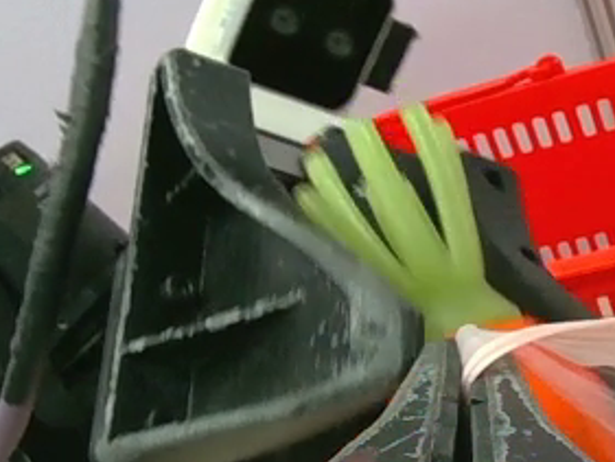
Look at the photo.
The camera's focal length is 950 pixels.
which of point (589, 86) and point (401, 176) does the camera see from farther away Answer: Point (589, 86)
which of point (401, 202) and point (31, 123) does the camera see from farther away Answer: Point (31, 123)
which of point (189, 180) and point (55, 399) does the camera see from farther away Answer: Point (55, 399)
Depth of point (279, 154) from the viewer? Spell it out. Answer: Twenty-five centimetres
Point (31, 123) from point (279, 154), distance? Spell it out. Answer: Fifty-four centimetres
